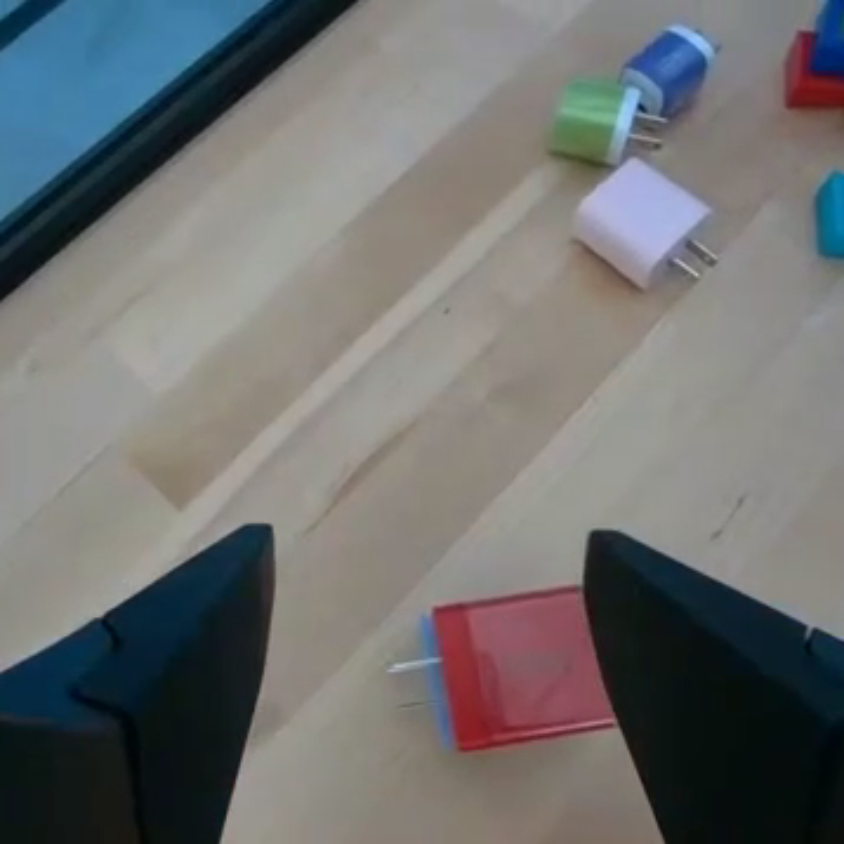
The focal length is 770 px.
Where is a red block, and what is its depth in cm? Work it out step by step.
Position in the image: (524, 687)
Edge pixels: (510, 598), (536, 739)
Span in pixels = √((536 - 510)² + (739 - 598)²) = 143 px
Actual span ≈ 4.4 cm
Distance = focal length × actual span / span in pixels = 770 × 4.4 / 143 = 23.7 cm
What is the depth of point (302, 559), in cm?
31.5
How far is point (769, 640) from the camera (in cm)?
7.1
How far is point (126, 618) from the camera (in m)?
0.075
